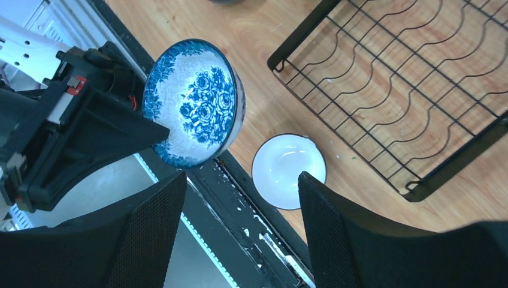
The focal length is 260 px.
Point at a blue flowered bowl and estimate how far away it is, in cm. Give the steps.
Position in the image: (194, 95)
Edges: (163, 53), (219, 154)
Apparent span = sqrt((219 - 163)^2 + (154 - 53)^2) = 115 px
Actual span: about 11.4 cm
Depth = focal length * actual span / apparent span = 260 * 11.4 / 115 = 25.8 cm
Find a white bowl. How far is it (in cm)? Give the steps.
Position in the image: (288, 155)
Edges: (261, 196), (313, 143)
Apparent span = sqrt((313 - 261)^2 + (196 - 143)^2) = 74 px
Actual span: about 11.3 cm
Depth = focal length * actual span / apparent span = 260 * 11.3 / 74 = 39.7 cm
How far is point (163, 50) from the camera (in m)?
0.514
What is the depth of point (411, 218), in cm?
39.4
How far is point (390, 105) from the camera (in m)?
0.395
